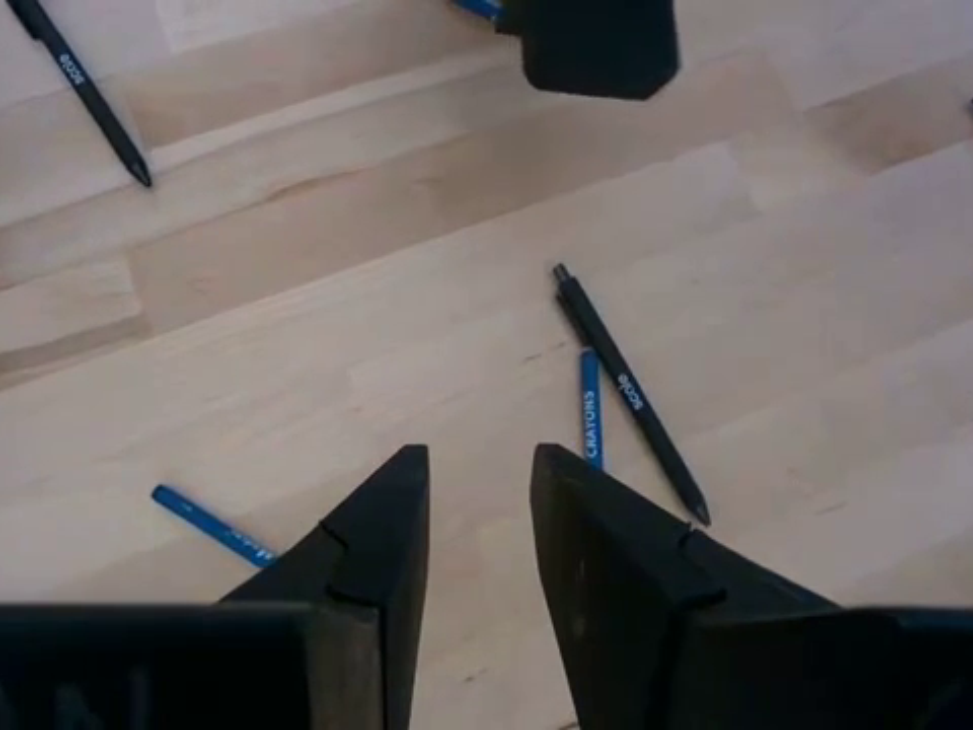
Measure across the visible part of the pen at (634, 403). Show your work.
True size ~ 14.4 cm
Opposite edges: (555, 269), (706, 524)
Size in the image = sqrt((706 - 555)**2 + (524 - 269)**2) = 296 px
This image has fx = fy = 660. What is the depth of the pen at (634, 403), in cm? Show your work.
Distance = focal length * true size / size in the image = 660 * 14.4 / 296 = 32.1 cm
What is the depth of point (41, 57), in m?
0.338
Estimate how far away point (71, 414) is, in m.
0.306
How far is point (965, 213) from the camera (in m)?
0.363
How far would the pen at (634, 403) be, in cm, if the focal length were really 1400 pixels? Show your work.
Distance = focal length * true size / size in the image = 1400 * 14.4 / 296 = 68.1 cm
